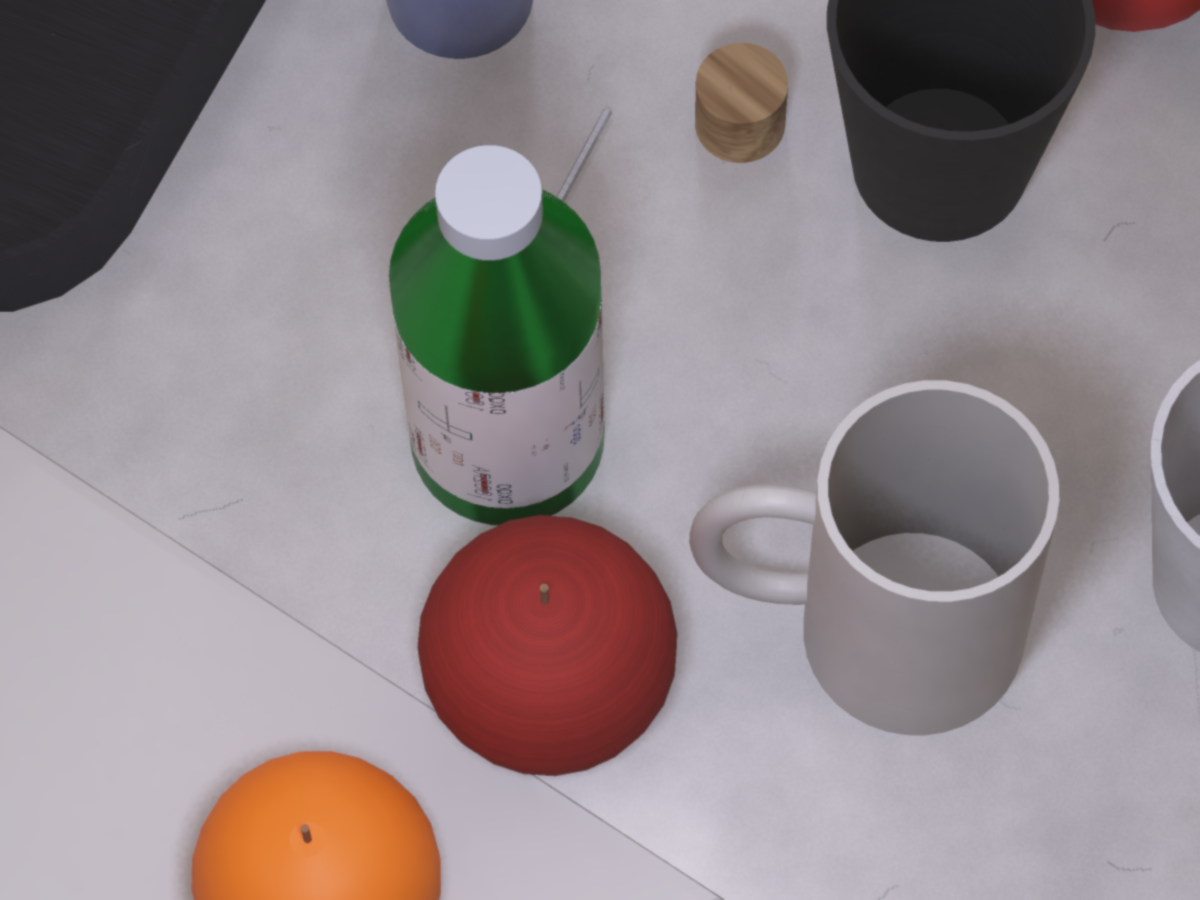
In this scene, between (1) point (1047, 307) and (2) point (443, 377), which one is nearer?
(2) point (443, 377)

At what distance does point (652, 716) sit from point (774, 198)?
20.3cm

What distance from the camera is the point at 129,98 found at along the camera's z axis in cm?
130.3

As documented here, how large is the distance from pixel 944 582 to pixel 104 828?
273 mm

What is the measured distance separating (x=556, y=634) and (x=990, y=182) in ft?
0.69

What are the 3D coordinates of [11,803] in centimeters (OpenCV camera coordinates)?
(-18.2, 11.0, 120.7)

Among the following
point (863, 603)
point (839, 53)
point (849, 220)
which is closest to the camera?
point (863, 603)

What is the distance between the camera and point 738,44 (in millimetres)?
1281

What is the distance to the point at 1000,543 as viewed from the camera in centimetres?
120.8

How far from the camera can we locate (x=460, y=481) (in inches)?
47.89

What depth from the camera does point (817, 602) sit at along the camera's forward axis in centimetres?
117.2

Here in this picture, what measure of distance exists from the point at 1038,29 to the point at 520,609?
264 millimetres

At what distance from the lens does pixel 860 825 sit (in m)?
1.20

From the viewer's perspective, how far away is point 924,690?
1175 millimetres

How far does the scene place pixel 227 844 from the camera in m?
1.14

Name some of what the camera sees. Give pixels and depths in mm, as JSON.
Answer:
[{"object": "mug", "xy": [916, 524], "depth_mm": 1228}, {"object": "cylinder", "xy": [741, 102], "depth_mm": 1272}]

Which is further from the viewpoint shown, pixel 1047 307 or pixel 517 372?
pixel 1047 307

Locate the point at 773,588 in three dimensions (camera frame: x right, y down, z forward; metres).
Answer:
(0.053, 0.043, 1.199)
